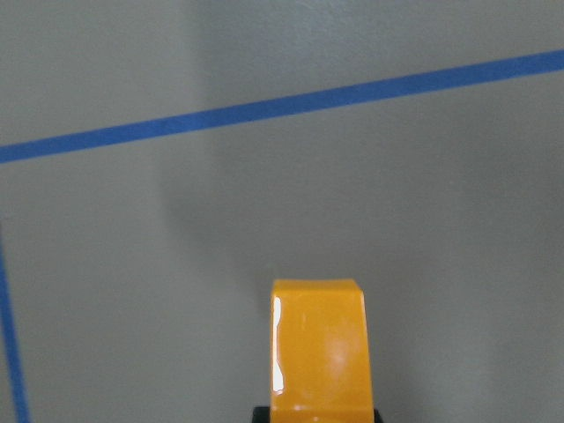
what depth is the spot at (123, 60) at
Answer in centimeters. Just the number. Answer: 23.0
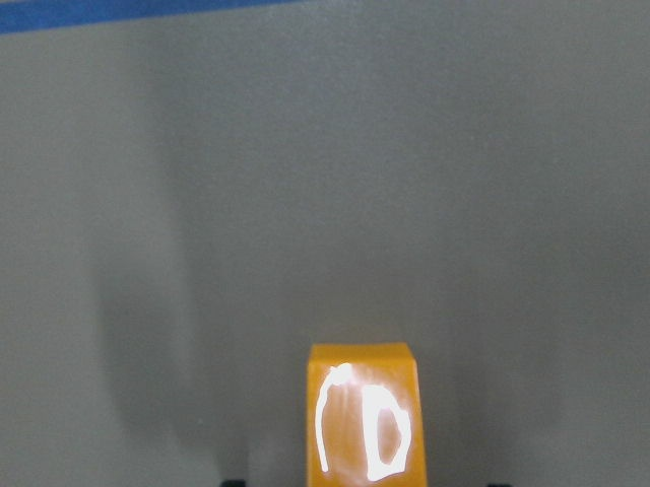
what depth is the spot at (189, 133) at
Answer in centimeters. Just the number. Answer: 15.1
